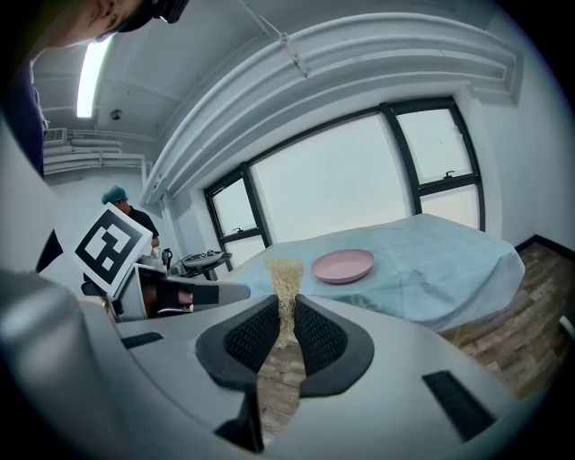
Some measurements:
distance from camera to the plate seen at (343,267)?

Around 52.6 centimeters.

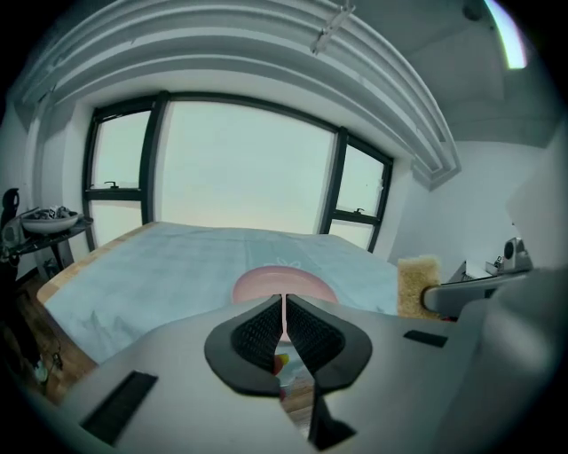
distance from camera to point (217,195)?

Around 105.9 centimeters.

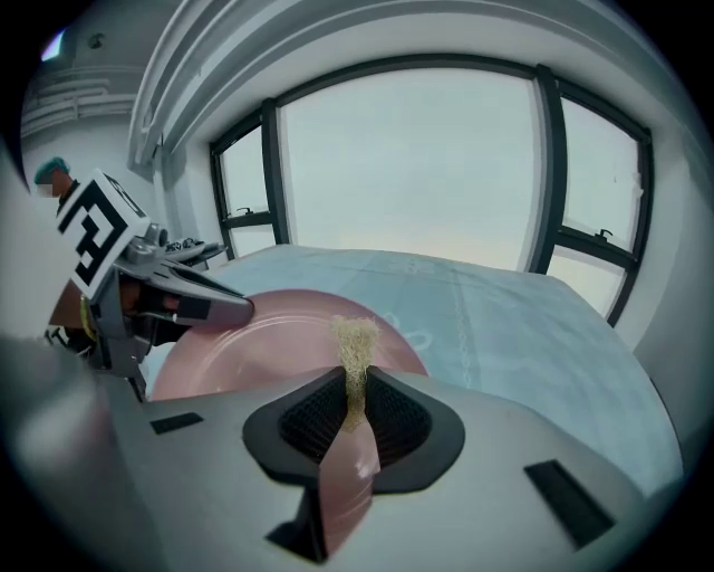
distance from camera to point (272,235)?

Around 130.3 centimeters.

